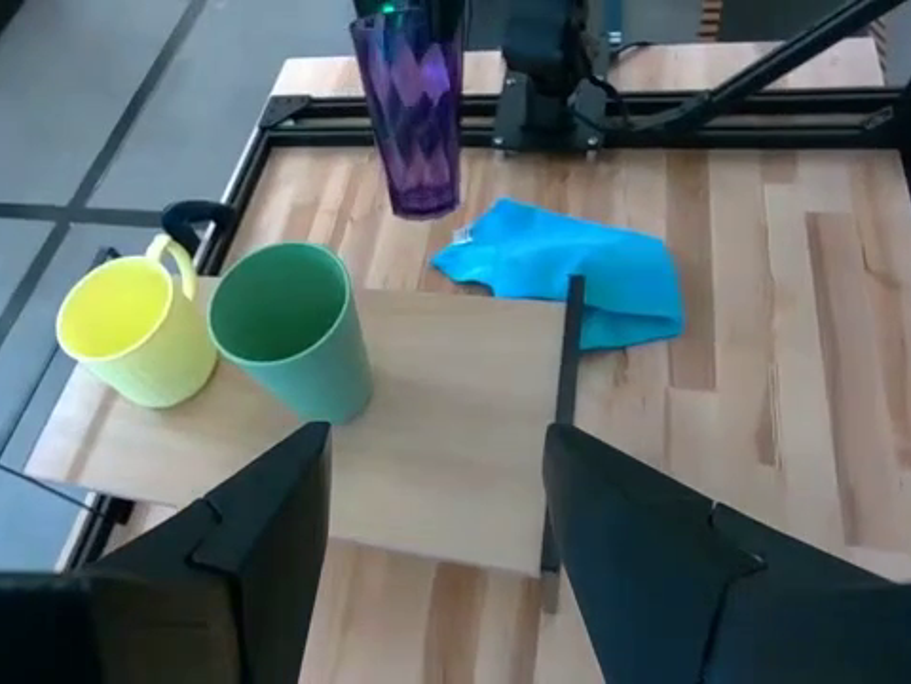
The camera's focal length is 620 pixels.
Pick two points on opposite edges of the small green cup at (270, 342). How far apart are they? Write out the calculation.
Actual size ≈ 8.0 cm
Opposite edges: (222, 353), (357, 323)
Apparent size = √((357 - 222)² + (353 - 323)²) = 138 px
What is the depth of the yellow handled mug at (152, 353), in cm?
45.1
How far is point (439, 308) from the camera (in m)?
0.475
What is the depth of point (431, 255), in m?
0.689
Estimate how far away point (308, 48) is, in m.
2.450
